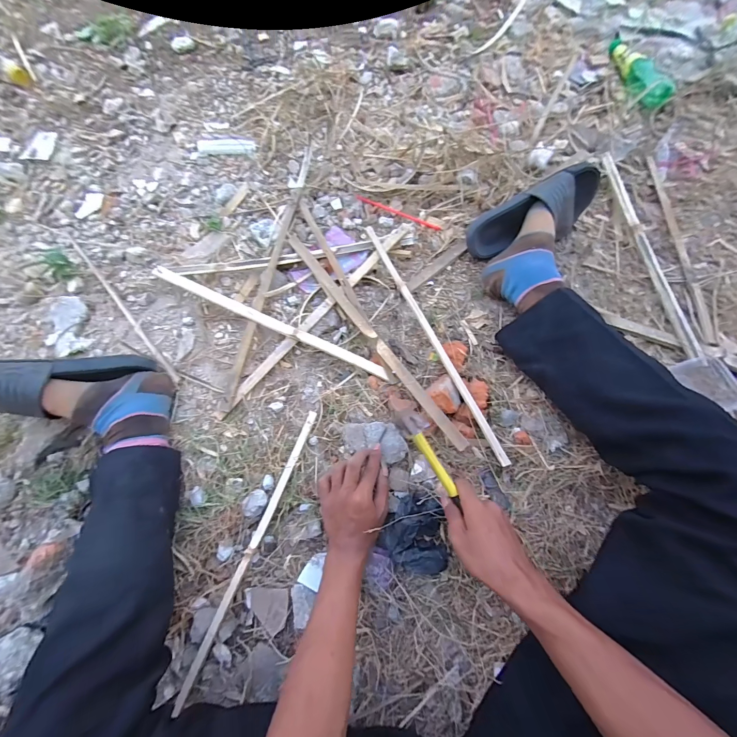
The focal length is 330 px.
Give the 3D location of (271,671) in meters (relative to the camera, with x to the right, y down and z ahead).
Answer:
(-0.125, 0.390, 0.423)

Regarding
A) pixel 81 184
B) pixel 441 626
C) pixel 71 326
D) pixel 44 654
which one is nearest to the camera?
pixel 44 654

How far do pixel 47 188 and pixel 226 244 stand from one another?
1.532 feet

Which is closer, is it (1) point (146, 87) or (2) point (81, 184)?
(2) point (81, 184)

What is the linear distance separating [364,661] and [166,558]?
0.29 m

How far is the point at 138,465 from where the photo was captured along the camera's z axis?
0.46m

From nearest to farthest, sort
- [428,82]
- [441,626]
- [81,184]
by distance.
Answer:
[441,626], [81,184], [428,82]

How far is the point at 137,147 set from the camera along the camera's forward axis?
785mm

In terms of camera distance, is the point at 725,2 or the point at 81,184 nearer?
the point at 81,184

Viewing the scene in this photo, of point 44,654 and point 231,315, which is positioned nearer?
point 44,654

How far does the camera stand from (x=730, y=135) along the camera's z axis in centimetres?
73.2

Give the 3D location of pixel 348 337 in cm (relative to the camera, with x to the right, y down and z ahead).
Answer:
(-3.6, -5.6, 59.8)

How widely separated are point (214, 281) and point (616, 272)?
0.78 metres

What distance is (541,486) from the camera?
0.47 metres

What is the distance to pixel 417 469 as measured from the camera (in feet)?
1.64

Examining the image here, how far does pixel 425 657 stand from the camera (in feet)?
1.39

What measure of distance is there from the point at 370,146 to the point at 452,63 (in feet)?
1.13

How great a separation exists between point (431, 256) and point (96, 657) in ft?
2.42

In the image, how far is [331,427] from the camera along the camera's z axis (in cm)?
53.6

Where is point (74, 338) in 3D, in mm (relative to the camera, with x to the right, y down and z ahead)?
(-557, -57, 624)

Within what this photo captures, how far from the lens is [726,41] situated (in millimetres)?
832

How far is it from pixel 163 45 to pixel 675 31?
139.9cm

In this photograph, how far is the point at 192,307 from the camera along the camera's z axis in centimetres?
65.2
